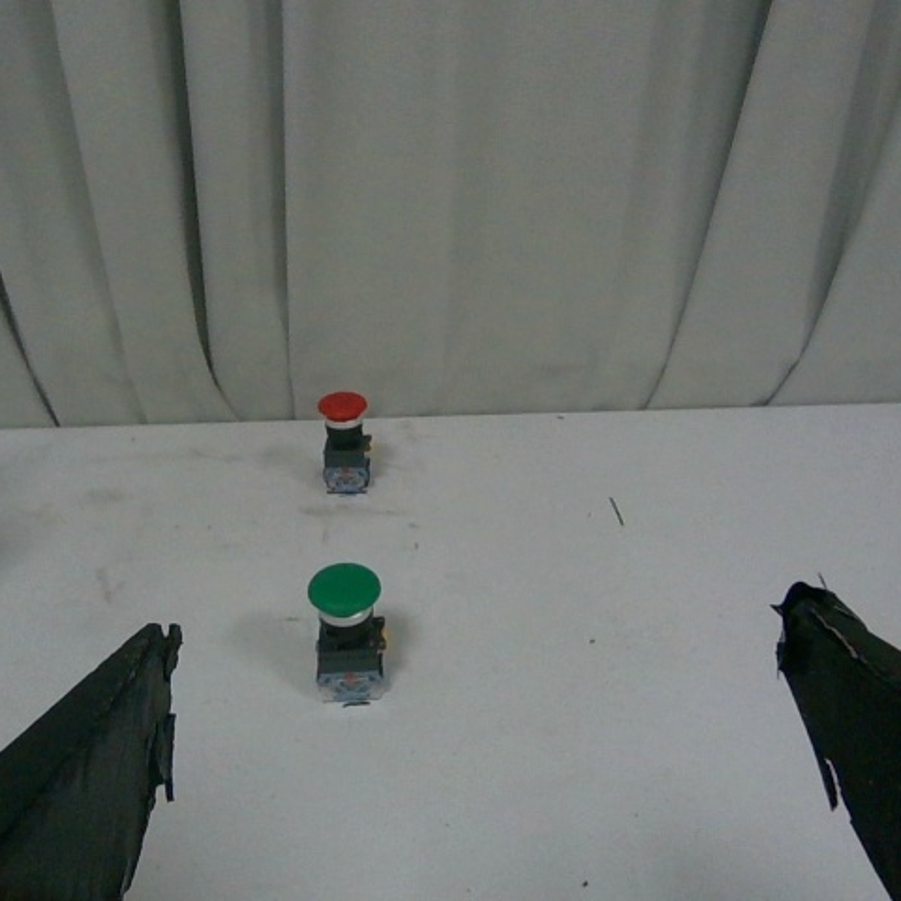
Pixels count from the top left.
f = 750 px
Question: What's the fingertip-to-target distance if the target is the green button at (342, 590)?
A) 29.4 cm B) 47.6 cm C) 18.1 cm
Answer: A

